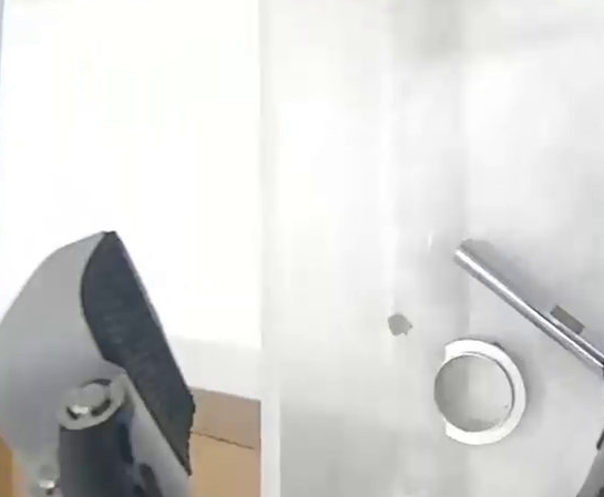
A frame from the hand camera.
Prompt: Depth reading at the spot at pixel (67, 31)? Tell me briefly.
Response: Estimated at 15.8 inches.

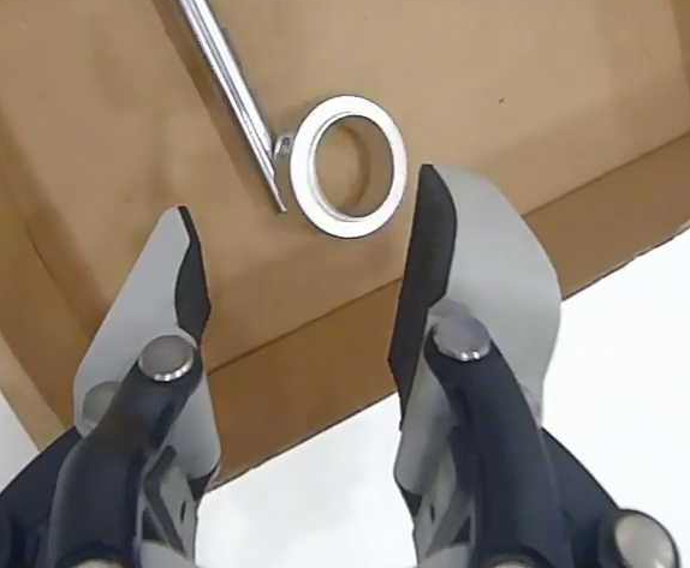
Prompt: Depth reading at the spot at pixel (100, 508)? Tell me briefly.
Response: Estimated at 2.7 inches.

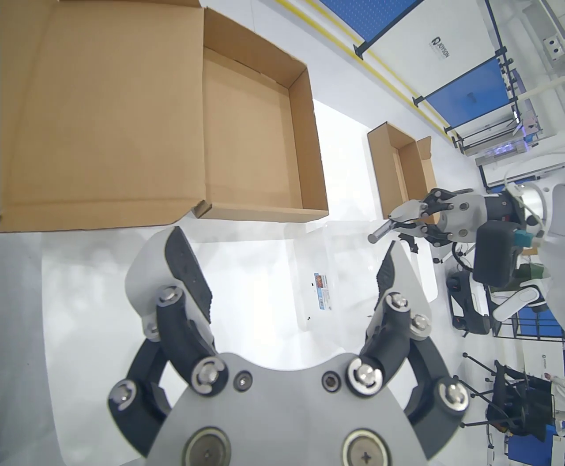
Prompt: Depth reading at the spot at pixel (243, 316)? Tell me briefly.
Response: Estimated at 12.5 inches.

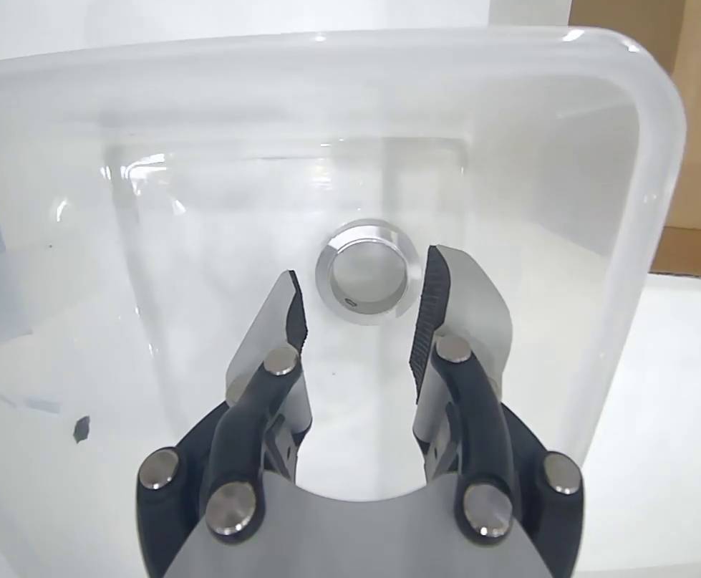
Prompt: Depth reading at the spot at pixel (593, 24)? Tell me briefly.
Response: Estimated at 3.8 inches.

